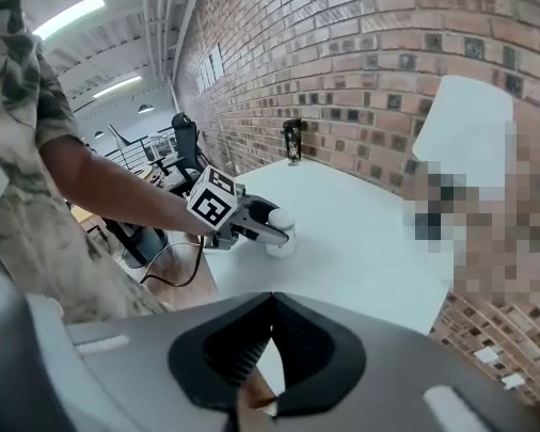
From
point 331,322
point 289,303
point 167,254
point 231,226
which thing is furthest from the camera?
point 167,254

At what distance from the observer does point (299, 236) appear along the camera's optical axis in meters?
0.398

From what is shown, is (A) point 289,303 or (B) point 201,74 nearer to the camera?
(A) point 289,303

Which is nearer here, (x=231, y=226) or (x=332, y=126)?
(x=231, y=226)

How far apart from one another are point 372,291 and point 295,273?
0.521 ft

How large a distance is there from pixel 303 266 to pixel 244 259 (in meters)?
0.134

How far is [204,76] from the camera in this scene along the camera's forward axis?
4.844 ft

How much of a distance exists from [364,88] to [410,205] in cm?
40.4

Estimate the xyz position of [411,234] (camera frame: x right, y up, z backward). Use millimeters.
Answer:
(366, -48, -334)

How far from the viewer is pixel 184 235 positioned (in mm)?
1655

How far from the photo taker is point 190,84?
7.112 ft

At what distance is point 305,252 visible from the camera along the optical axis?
358 millimetres

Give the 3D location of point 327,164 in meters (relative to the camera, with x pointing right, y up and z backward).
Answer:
(0.260, 0.235, -0.692)

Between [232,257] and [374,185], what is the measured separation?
54.2 centimetres

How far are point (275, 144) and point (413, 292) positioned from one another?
0.982 meters

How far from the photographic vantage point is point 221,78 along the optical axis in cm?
116.1

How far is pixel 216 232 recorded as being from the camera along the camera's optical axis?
0.998 feet

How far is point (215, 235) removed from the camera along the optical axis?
1.031 feet

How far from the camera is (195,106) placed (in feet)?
8.008

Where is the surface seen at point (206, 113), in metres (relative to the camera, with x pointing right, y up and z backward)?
(-0.929, 1.480, -2.030)

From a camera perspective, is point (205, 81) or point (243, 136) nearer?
point (243, 136)

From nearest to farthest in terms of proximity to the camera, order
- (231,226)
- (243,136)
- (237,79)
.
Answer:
(231,226) < (237,79) < (243,136)
